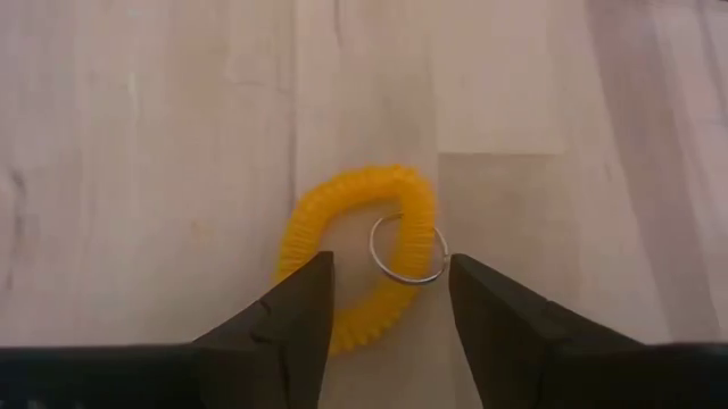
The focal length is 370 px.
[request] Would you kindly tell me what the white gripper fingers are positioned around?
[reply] The gripper fingers are actually black, and they are on either side of a metal ring attached to a coiled band.
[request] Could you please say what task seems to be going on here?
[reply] Picking up a coiled keychain by its ring
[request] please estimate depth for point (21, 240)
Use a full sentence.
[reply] Looking through the camera, point (21, 240) is about 101 millimetres away.
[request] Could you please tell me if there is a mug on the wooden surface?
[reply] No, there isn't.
